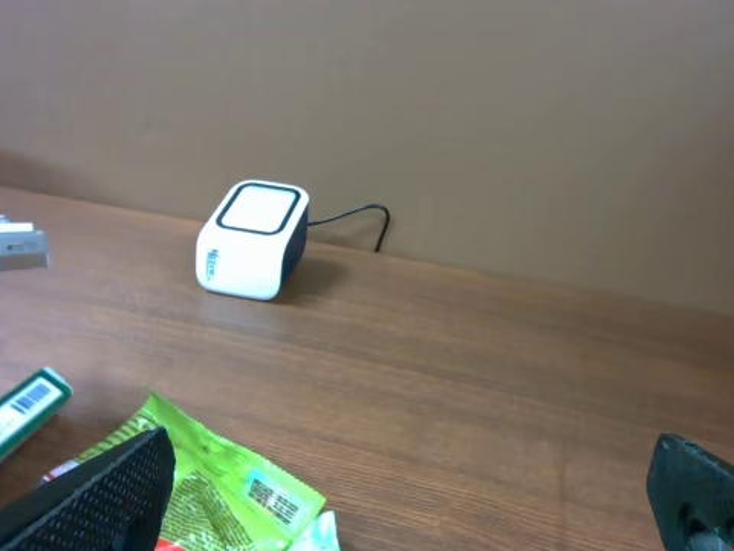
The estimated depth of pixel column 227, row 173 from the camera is 65.9cm.
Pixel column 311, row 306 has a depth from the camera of 50.9cm.
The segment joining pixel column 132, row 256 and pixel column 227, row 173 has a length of 15.9cm.
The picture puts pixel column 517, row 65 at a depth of 51.5cm.
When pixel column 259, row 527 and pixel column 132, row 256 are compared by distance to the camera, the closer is pixel column 259, row 527.
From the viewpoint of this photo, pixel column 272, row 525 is 26.1cm away.
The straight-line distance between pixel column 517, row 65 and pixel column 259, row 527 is 48.7cm.
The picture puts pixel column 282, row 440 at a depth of 34.6cm.
